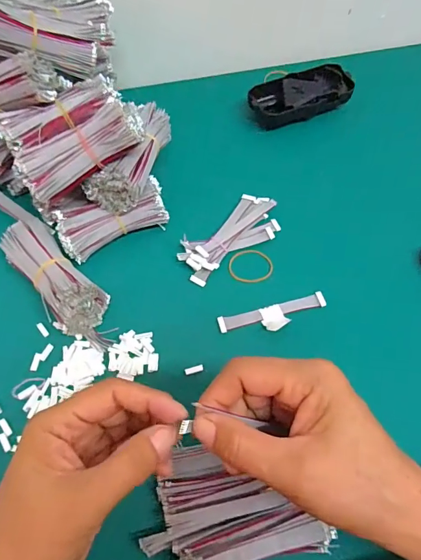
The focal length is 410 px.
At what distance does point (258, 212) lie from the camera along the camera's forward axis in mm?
380

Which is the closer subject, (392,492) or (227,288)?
(392,492)

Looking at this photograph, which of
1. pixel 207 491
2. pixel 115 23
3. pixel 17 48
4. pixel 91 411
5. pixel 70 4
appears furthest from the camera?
pixel 115 23

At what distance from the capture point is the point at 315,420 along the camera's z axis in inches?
7.72

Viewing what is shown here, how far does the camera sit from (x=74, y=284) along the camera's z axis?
0.312 m

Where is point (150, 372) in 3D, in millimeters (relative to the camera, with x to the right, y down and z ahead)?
(-46, 71, 316)

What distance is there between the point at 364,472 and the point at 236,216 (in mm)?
251

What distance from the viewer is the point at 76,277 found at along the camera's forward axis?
1.052 ft

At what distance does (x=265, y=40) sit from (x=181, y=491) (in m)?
0.493

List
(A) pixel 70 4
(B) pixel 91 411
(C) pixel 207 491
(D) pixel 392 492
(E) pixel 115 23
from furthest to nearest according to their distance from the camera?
(E) pixel 115 23 > (A) pixel 70 4 > (C) pixel 207 491 > (B) pixel 91 411 > (D) pixel 392 492

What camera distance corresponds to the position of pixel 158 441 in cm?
21.3

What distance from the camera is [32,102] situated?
321 mm

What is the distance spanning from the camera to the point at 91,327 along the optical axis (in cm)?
33.4

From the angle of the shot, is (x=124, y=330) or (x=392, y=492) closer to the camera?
(x=392, y=492)

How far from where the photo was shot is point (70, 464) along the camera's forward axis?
0.207 m

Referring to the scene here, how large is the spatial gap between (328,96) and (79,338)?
35.6 centimetres

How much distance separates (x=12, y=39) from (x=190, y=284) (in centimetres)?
23.2

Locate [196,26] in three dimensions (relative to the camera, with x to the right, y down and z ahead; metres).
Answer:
(-0.016, -0.296, 0.477)

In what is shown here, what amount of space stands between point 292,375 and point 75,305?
182 mm

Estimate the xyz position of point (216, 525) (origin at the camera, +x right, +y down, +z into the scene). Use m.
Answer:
(0.004, 0.154, 0.257)

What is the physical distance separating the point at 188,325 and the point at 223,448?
0.150m

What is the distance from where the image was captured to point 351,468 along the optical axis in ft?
0.600
